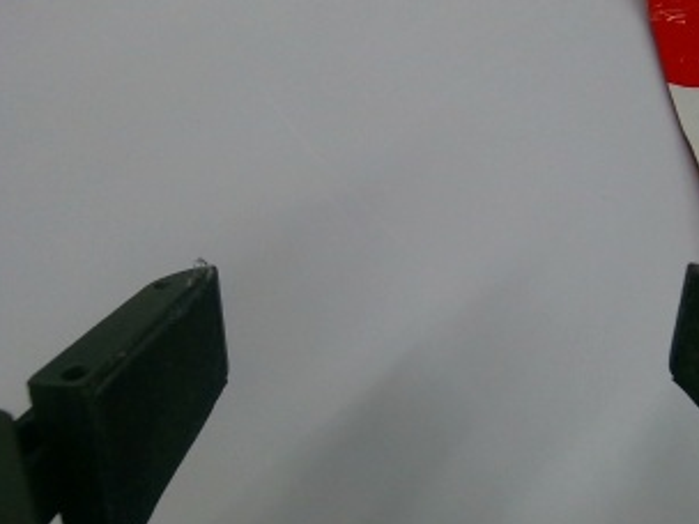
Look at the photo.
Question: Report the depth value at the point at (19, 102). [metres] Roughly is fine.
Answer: Around 0.25 m.

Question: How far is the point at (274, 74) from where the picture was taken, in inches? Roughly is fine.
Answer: Its depth is about 10 in.

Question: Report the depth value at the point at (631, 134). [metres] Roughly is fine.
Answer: Approximately 0.20 m.

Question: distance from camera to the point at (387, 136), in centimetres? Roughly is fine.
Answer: It's roughly 21 cm from the lens.

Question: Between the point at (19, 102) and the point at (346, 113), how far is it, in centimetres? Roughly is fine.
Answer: Roughly 16 cm in a straight line.

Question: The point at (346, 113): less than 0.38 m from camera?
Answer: yep

